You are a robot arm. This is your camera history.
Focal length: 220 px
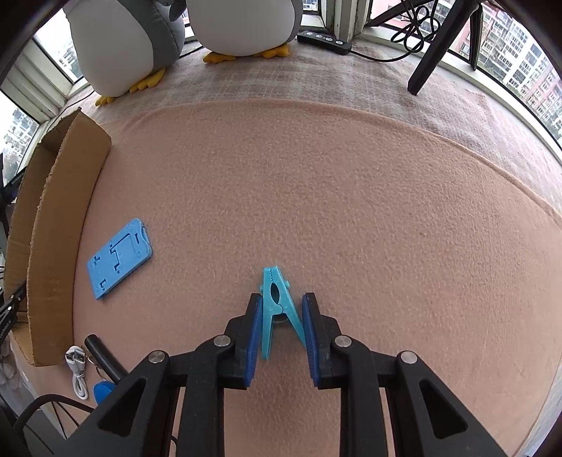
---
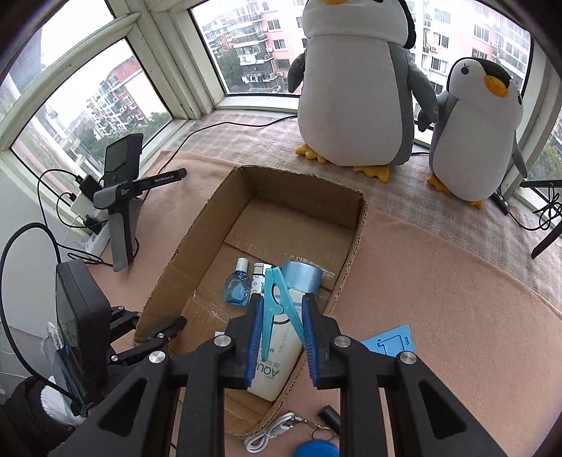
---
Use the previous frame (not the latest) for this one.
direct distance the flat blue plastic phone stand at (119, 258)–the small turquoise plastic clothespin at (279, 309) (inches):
5.2
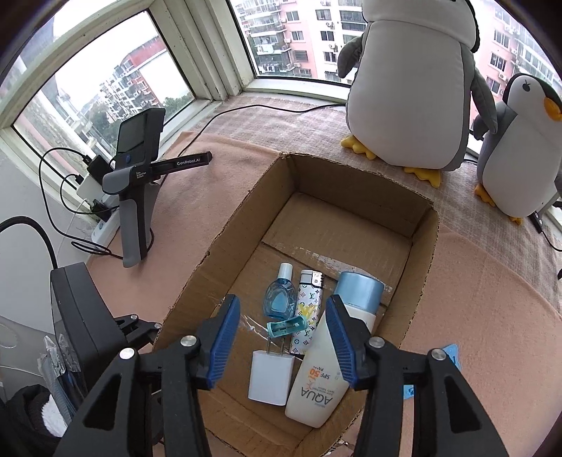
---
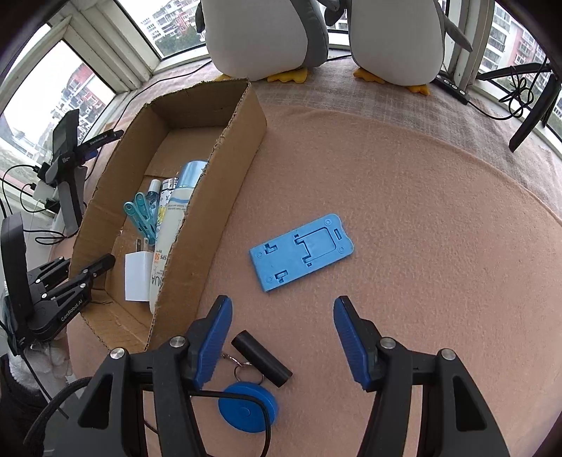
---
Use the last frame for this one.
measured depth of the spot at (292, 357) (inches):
6.1
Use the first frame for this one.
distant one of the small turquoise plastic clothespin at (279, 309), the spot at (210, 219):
spot at (210, 219)
